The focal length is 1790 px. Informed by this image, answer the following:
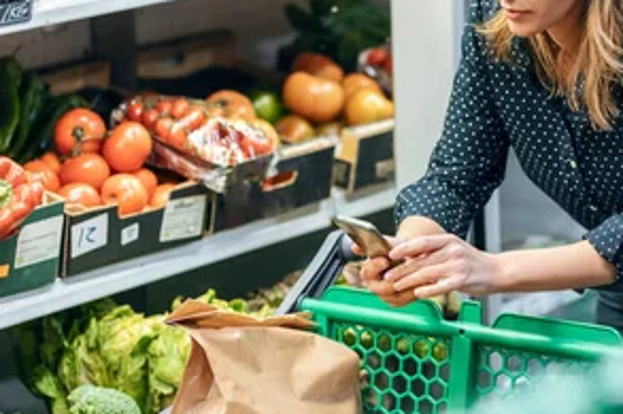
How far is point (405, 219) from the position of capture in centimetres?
280

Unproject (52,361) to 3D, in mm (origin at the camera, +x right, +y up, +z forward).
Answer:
(-557, -334, 3891)

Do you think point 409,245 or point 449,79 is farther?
point 449,79

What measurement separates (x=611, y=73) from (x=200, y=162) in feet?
4.48

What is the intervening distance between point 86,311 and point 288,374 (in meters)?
1.49

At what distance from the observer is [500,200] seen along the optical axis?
13.2 feet

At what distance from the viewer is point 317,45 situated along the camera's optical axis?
14.5 feet

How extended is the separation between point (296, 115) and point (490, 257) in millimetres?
1765

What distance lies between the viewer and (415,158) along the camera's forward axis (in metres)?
3.94

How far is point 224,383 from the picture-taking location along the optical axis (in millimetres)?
2410

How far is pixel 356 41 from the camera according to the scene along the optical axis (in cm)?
436

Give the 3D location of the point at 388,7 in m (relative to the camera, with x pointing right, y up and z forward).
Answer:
(0.20, 0.52, 4.64)

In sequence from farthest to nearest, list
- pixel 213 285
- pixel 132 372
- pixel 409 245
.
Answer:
pixel 213 285, pixel 132 372, pixel 409 245

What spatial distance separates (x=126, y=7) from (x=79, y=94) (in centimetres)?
55

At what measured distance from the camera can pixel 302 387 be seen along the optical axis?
244 cm

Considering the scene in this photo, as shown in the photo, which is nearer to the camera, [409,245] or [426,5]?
[409,245]

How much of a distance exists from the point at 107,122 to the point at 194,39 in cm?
45

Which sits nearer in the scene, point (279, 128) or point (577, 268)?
point (577, 268)

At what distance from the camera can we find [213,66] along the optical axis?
4.39 metres

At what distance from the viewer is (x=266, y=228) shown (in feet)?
12.9

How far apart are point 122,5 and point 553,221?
1.16 m

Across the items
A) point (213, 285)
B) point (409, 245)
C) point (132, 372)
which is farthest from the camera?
point (213, 285)

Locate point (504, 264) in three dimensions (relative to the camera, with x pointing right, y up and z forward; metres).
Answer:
(0.28, -0.08, 2.53)
